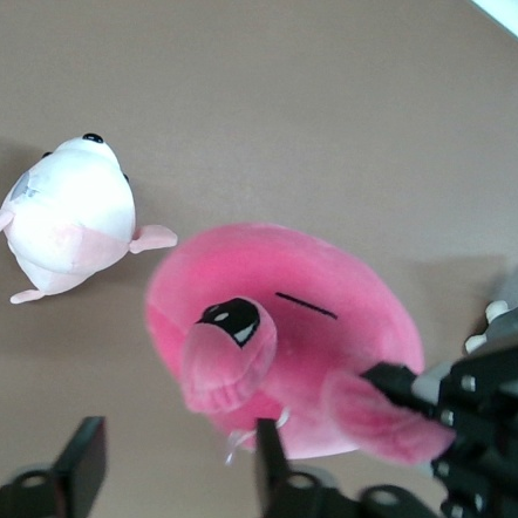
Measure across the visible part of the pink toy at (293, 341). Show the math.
Actual span ≈ 17.8 cm
Edge pixels: (150, 334), (421, 348)
Span in pixels = √((421 - 150)² + (348 - 334)²) = 271 px
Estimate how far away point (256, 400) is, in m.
0.269
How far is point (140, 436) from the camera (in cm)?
57.9
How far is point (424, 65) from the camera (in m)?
0.620
